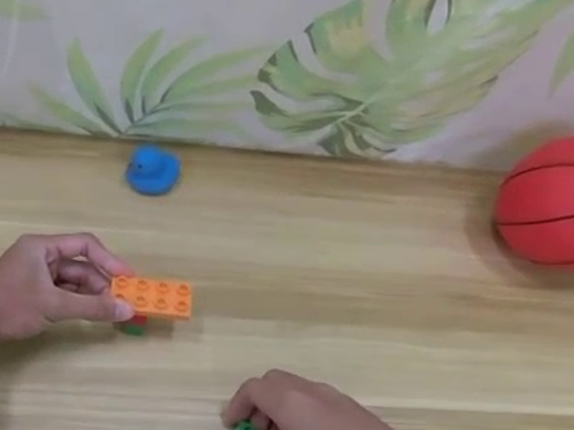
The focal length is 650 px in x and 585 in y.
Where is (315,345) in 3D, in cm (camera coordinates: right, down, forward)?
(2.4, 12.3, 55.8)

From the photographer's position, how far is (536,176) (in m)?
0.655

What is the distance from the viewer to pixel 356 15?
1.756 ft

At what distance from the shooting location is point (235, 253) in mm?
597

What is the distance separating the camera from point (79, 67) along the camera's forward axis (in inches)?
21.61

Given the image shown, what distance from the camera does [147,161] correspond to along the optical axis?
0.592m

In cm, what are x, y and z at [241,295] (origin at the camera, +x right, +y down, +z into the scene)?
(-3.9, 7.7, 57.0)

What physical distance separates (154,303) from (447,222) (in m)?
0.339

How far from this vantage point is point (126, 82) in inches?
22.50

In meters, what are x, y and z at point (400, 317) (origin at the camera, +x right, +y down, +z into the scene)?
(0.099, 0.102, 0.601)

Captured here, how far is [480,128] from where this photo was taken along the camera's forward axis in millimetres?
713

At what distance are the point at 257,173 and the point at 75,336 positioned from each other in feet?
0.892

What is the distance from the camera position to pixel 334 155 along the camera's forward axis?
718mm

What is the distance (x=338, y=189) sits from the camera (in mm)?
690

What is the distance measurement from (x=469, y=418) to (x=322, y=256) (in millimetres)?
199
